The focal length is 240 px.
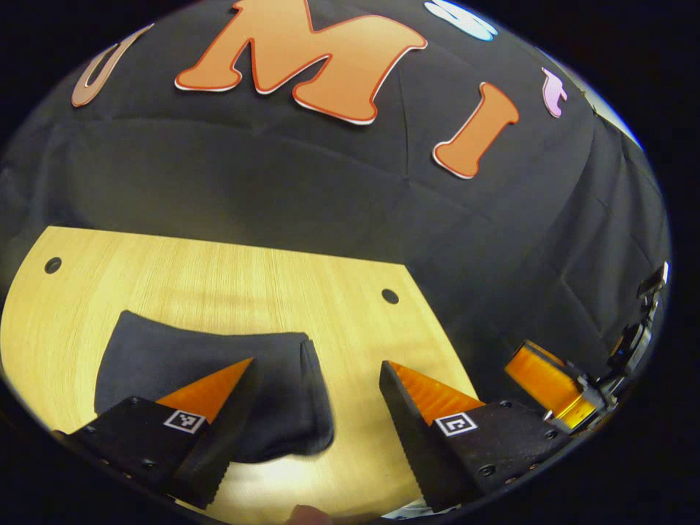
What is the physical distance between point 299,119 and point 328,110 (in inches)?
1.91

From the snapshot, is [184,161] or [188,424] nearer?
[188,424]

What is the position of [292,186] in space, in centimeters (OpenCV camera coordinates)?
(-10.1, -15.8, 39.3)

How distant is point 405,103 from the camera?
11.32 inches

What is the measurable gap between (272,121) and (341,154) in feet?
0.443

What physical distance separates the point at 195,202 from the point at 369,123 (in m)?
0.354

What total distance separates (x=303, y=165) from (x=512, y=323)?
944mm

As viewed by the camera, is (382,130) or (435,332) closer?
(382,130)

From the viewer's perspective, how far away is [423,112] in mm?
302

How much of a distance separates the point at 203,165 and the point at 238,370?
37.3 centimetres

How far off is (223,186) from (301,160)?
0.485ft

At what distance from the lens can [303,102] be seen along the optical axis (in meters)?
0.273

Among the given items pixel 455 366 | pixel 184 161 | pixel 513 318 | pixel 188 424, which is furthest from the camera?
pixel 513 318

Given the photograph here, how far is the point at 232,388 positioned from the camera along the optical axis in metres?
0.101

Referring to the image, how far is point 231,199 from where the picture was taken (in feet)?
1.234

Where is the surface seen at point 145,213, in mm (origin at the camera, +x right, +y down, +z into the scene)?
(-419, -123, 336)

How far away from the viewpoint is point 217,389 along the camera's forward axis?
0.315 ft

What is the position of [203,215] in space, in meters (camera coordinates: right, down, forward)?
(-0.288, -0.110, 0.388)

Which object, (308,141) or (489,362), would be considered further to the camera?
(489,362)

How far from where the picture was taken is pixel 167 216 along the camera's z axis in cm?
36.2

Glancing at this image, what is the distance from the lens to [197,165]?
30.6 centimetres

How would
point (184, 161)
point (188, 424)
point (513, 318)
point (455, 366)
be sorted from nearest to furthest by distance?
point (188, 424)
point (184, 161)
point (455, 366)
point (513, 318)

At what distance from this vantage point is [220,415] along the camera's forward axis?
0.075 metres
